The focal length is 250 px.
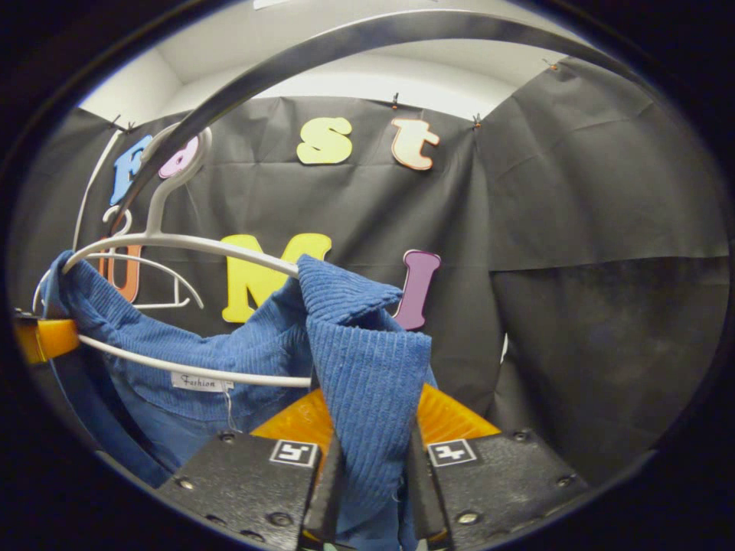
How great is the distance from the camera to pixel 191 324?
0.562 m

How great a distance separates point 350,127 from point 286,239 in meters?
0.514

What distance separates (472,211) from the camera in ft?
2.549

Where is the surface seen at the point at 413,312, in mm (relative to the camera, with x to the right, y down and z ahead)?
(136, 123, 699)

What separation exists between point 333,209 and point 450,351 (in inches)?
23.48

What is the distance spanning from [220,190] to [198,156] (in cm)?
65.8

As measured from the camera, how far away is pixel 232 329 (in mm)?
597

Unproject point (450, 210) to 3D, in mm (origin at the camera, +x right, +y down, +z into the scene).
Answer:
(276, -249, 756)

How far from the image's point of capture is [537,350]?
1.660 ft

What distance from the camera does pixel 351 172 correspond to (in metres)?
0.705

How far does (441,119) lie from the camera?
82.6 centimetres

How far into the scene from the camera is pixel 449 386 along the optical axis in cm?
66.0

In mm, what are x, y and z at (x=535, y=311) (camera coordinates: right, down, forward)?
(446, 107, 532)

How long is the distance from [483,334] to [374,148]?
2.542 ft

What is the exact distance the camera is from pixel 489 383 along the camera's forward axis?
652 mm

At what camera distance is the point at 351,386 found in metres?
0.089

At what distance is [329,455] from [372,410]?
0.095 feet

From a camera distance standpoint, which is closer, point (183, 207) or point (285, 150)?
point (183, 207)

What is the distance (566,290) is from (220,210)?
0.963m
